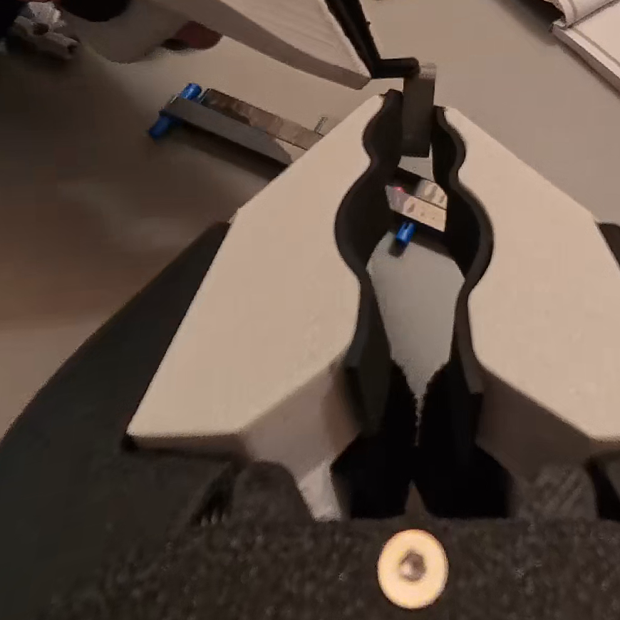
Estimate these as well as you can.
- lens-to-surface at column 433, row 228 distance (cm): 17.8
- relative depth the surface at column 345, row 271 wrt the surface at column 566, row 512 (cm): 2.8
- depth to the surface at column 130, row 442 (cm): 7.4
